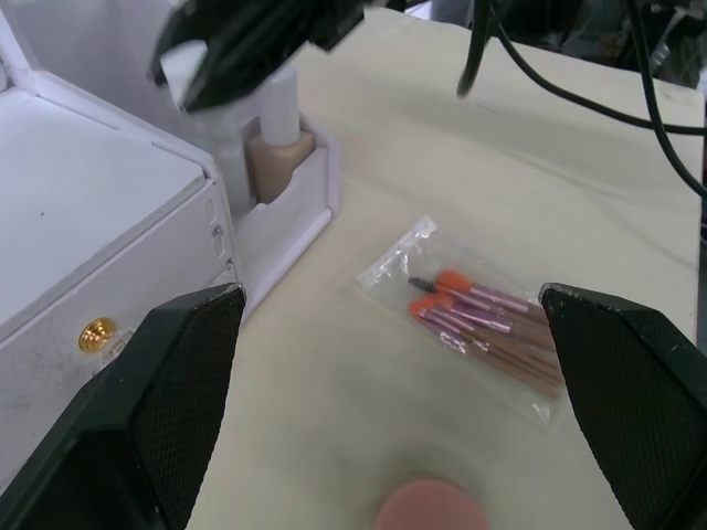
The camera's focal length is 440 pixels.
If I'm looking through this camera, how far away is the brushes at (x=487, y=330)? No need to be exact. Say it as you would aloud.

Twenty-eight centimetres.

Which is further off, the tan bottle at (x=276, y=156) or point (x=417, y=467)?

The tan bottle at (x=276, y=156).

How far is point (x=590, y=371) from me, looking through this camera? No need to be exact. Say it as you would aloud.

Eight centimetres.

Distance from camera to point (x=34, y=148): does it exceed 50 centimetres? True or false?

False.

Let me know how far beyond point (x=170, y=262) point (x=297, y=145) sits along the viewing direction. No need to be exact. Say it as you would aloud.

Ten centimetres.

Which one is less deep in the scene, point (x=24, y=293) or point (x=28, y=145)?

Point (x=24, y=293).

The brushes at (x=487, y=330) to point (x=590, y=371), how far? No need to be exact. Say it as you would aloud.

Twenty-one centimetres.

